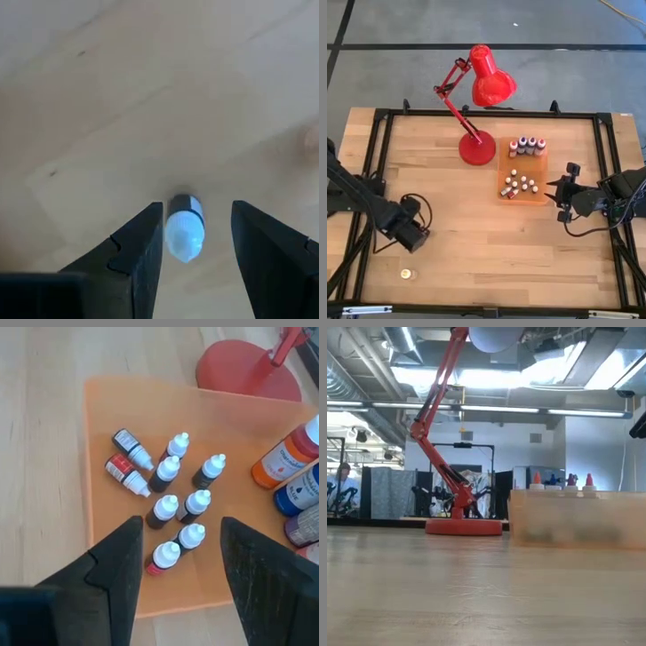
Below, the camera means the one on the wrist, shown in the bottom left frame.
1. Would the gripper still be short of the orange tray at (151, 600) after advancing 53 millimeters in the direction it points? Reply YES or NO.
YES
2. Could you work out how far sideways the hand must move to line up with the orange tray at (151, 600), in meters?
0.014 meters left
